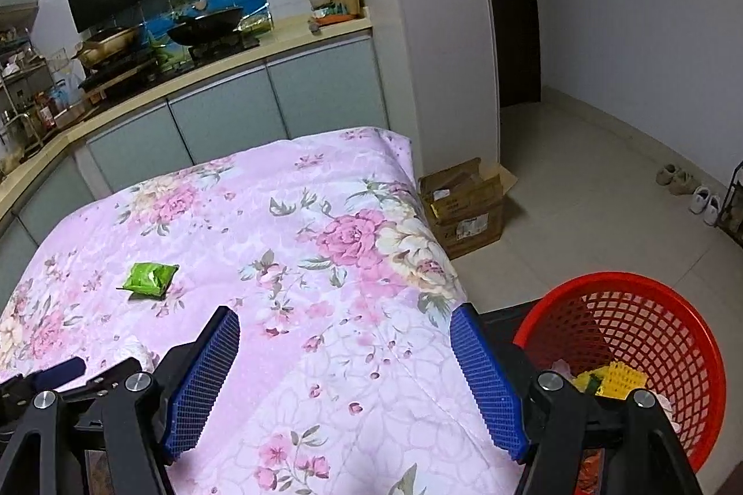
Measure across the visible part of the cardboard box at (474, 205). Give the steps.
Physical size ≈ 30.3 cm
Opposite edges: (459, 163), (488, 244)
Apparent size = √((488 − 459)² + (244 − 163)²) = 86 px
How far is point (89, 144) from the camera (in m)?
1.036
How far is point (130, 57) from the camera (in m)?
1.056
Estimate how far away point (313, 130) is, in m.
1.274
